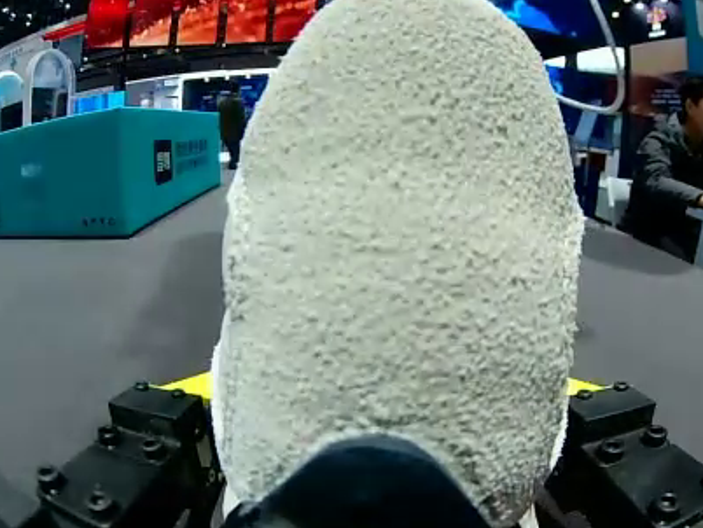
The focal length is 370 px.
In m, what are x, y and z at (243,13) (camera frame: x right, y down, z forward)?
(-1.709, -3.600, 4.368)

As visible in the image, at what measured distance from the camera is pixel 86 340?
17.4cm

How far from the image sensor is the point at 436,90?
5.0 cm

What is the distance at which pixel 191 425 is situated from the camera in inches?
2.82

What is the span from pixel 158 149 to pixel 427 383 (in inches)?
18.44

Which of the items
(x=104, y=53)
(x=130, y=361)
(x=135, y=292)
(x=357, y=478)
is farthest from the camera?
(x=104, y=53)

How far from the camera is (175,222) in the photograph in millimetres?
421

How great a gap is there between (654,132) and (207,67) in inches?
211.35

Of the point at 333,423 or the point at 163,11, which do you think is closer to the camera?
the point at 333,423

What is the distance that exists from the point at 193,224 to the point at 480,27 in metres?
0.418

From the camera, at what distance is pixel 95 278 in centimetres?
25.5

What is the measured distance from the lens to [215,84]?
179.24 inches

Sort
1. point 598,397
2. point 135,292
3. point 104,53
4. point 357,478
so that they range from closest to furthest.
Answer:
point 357,478 < point 598,397 < point 135,292 < point 104,53

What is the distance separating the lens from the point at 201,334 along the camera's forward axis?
0.194 metres

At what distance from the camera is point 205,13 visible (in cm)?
423.9

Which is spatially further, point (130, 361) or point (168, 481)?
point (130, 361)

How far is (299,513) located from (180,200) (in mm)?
526

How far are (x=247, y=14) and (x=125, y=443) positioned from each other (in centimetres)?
586.2

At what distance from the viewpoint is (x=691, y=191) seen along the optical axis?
30.50 inches

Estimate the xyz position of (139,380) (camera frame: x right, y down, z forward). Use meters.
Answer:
(-0.103, 0.056, 0.150)

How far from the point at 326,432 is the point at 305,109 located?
0.158ft

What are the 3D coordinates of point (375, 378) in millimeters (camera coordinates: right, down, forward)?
(3, 16, 50)
